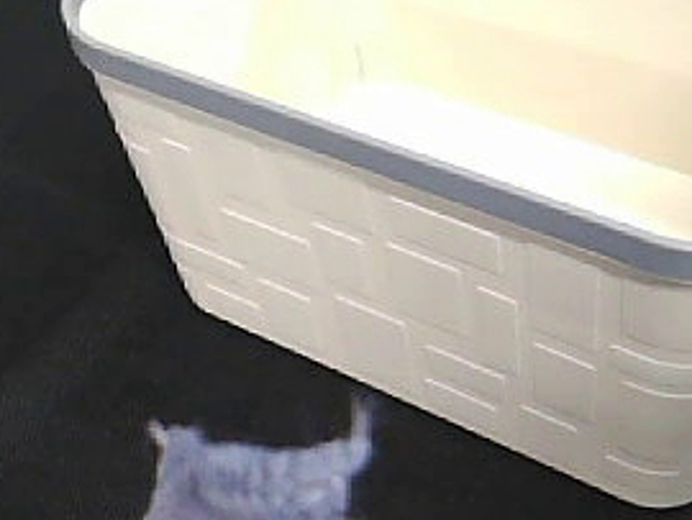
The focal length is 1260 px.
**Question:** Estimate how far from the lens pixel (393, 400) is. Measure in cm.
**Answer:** about 67.4 cm

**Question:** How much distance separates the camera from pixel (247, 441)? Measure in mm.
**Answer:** about 666 mm

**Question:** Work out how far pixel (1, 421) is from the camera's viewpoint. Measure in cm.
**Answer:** about 69.2 cm

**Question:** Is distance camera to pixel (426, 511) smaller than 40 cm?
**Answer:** no

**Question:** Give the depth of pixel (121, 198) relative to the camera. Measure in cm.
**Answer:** about 79.6 cm

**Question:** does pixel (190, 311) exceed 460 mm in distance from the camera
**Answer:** yes

